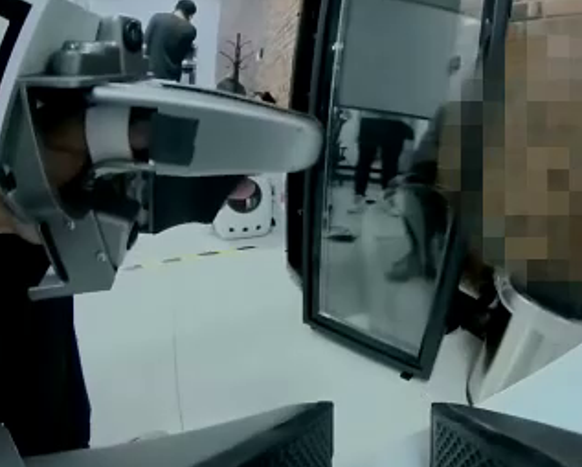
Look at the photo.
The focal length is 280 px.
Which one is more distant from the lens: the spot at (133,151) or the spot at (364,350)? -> The spot at (364,350)
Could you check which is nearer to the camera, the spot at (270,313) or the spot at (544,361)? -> The spot at (544,361)
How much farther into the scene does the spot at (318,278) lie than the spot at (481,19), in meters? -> 0.381 m
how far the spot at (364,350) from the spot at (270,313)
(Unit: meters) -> 0.338 m
